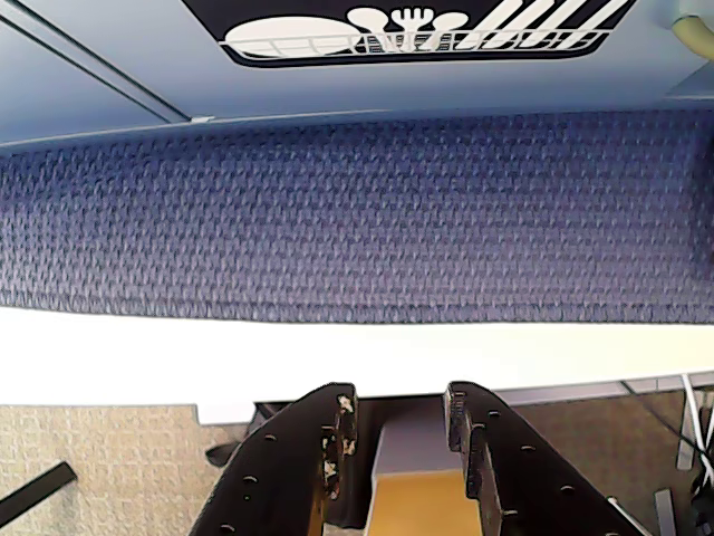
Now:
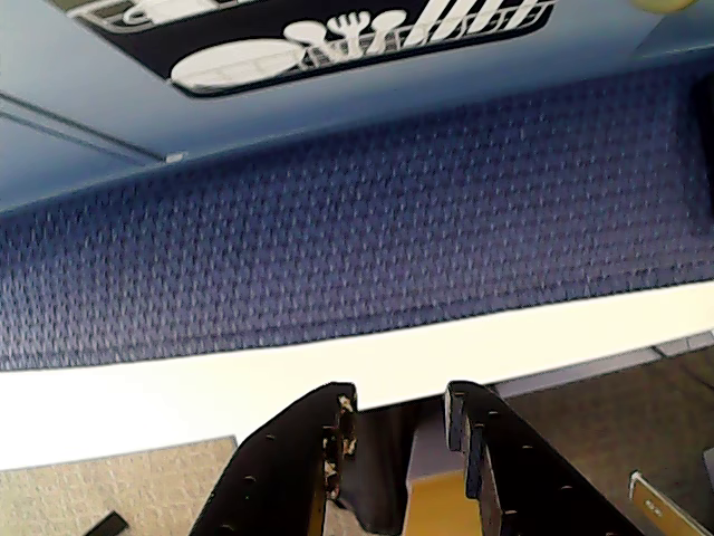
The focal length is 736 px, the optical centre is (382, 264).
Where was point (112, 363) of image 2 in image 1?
[101, 313]
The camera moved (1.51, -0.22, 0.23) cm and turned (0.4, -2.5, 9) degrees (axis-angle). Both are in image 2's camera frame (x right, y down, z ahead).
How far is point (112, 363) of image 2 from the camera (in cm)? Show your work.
In image 1: (101, 313)
Lens distortion: small
Corrected for the turn = (101, 313) rotated by (-0.4, 2.5, -9) degrees = (148, 358)
Parallax in x = 148 − 112 = 36 px
Pixels from centre = 148 − 382 = -234 px
Depth = (focal length × move right − pixels from centre × move ahead) / parallax = (736 × 1.51 − (-234) × 0.23) / 36 = (1111.36 − (-53.82)) / 36 = 1165.18 / 36 = 32.4 cm
